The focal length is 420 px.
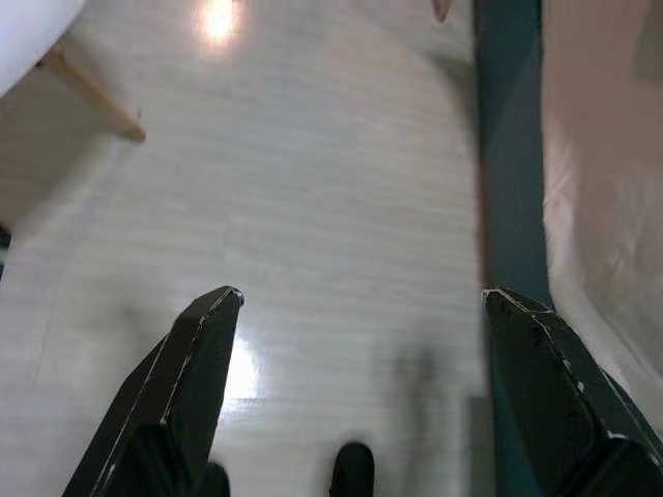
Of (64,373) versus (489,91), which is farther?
(489,91)

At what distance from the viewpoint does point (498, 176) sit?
84.6cm

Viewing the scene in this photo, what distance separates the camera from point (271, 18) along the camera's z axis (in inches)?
33.79

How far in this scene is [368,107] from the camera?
0.88m

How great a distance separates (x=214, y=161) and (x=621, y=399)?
77.2 centimetres

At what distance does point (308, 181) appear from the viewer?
2.650 feet

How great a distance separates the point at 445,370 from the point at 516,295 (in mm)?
780

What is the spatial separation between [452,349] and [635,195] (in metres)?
0.42

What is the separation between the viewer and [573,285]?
596 millimetres

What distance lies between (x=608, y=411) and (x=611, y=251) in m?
0.58

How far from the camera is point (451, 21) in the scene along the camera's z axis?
102.4 centimetres

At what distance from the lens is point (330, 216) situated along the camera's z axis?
80.5 centimetres

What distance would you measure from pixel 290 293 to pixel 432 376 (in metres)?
0.33

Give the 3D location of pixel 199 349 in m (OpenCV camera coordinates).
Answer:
(-0.026, 0.020, 0.081)

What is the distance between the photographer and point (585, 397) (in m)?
0.07

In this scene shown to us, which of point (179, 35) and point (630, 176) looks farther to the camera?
point (179, 35)

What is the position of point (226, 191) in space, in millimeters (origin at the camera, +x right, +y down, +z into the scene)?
(-195, -102, 758)

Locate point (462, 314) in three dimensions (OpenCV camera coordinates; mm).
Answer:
(254, 133, 842)

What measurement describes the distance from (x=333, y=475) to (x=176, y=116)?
692mm

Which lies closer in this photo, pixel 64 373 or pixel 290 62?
pixel 64 373

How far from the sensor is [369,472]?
708 mm
